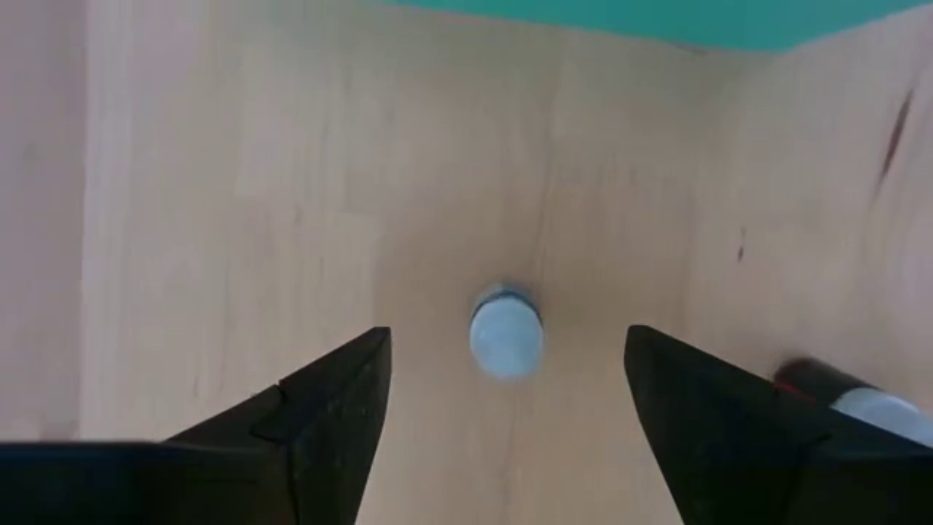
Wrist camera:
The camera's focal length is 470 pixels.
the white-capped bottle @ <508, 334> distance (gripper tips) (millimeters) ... 4
